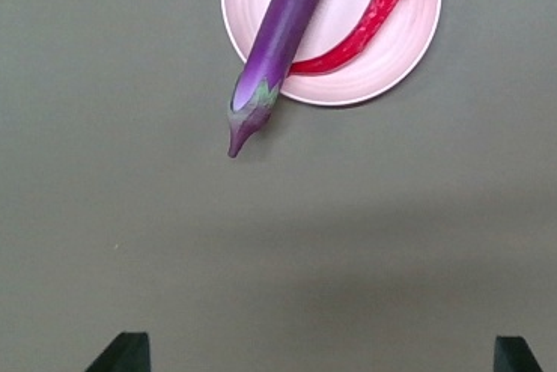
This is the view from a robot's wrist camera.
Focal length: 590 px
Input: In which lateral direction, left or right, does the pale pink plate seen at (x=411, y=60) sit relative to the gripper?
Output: right
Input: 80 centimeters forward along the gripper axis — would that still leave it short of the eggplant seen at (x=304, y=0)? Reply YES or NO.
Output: NO.
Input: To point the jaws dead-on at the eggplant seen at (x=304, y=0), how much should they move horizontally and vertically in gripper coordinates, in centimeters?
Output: 3.9 left, 14.1 up
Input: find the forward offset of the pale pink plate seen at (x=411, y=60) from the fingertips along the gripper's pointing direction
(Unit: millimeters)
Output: 372
